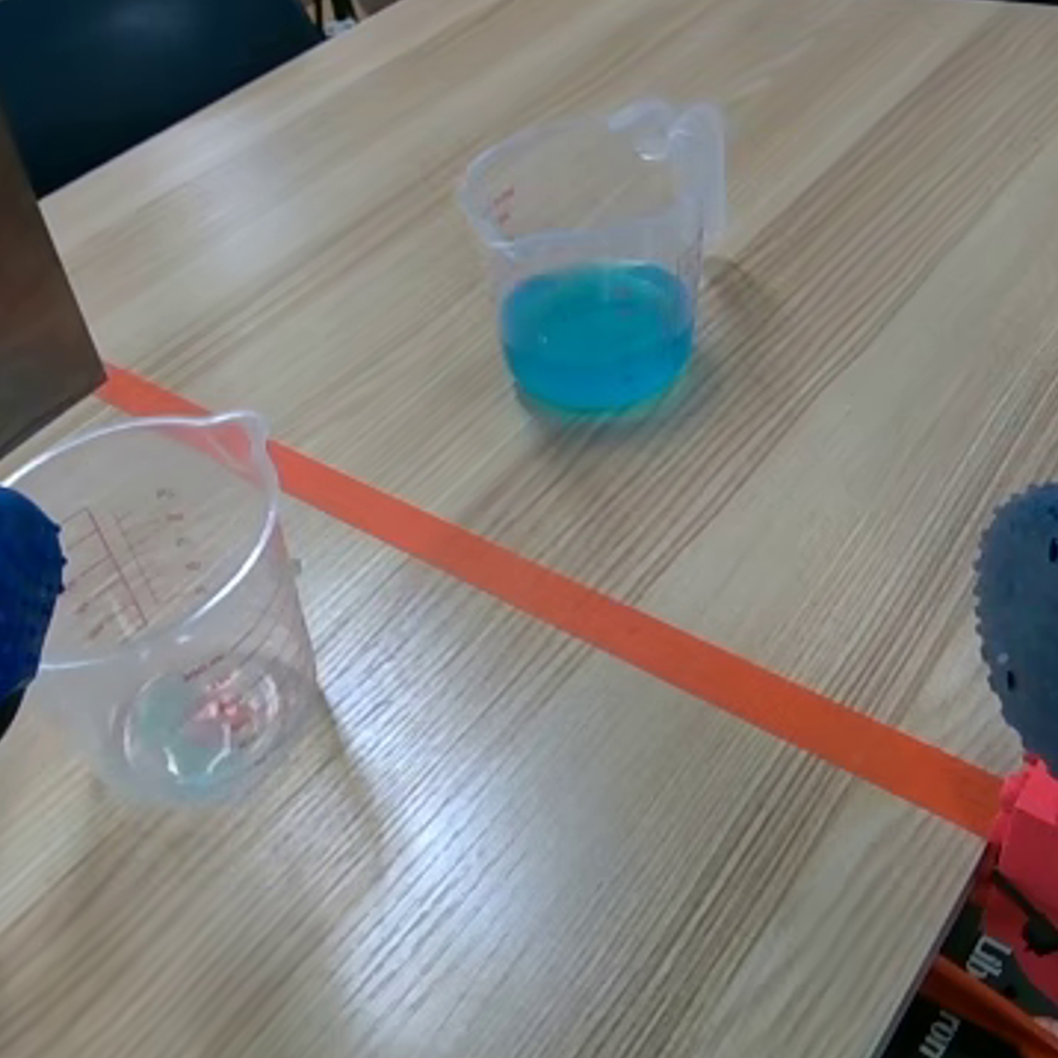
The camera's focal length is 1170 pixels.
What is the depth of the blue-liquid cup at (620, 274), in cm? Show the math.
Real span ≈ 11.3 cm
Opposite edges: (581, 119), (652, 396)
Span in the image = √((652 − 581)² + (396 − 119)²) = 286 px
Depth = focal length × real span ÷ span in the image = 1170 × 11.3 ÷ 286 = 46.2 cm
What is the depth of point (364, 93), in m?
0.74
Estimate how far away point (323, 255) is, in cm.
58.6
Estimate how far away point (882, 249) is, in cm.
50.7
